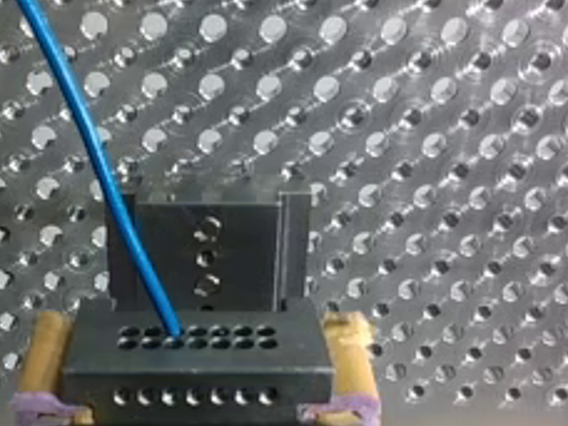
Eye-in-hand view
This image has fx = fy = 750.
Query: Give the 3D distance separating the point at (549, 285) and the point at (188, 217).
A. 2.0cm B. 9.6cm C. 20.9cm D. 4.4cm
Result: C
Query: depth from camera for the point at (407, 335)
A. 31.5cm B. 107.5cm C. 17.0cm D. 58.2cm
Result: A
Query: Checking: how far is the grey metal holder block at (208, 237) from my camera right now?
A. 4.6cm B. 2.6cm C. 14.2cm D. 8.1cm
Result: C
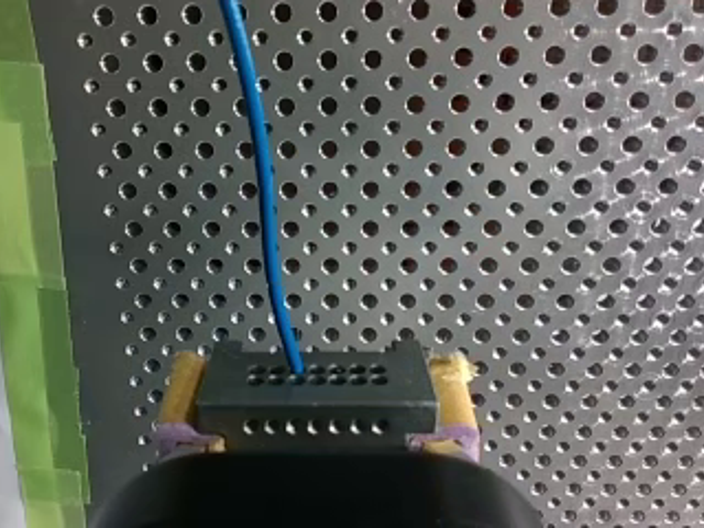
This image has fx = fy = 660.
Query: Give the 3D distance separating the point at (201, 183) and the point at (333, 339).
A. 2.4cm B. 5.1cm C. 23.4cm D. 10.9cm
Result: D
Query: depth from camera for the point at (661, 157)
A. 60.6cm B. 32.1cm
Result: B
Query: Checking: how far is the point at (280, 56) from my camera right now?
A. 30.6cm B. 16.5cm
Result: A
